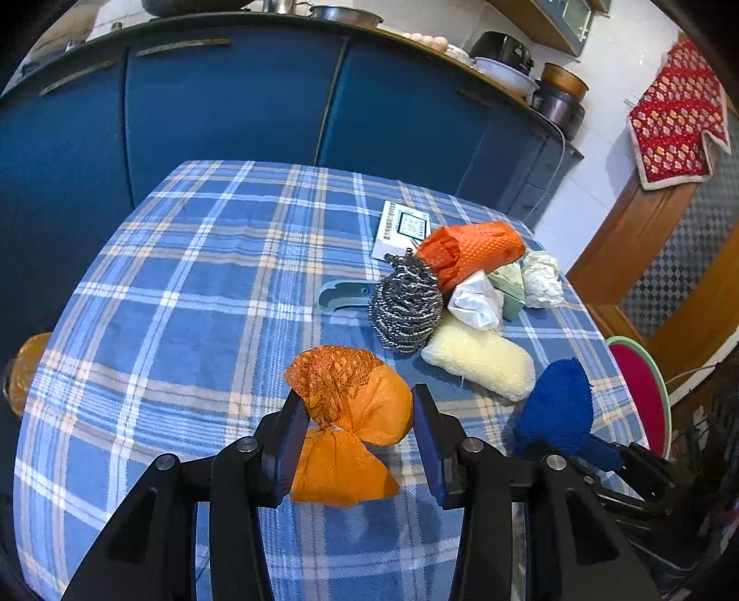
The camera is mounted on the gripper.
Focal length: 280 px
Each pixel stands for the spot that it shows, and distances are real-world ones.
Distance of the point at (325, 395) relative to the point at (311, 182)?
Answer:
Approx. 0.289 m.
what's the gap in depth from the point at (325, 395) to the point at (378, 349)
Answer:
Approx. 0.078 m.
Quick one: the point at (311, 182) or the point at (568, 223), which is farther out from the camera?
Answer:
The point at (568, 223).
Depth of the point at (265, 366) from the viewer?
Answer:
Approx. 0.154 m.
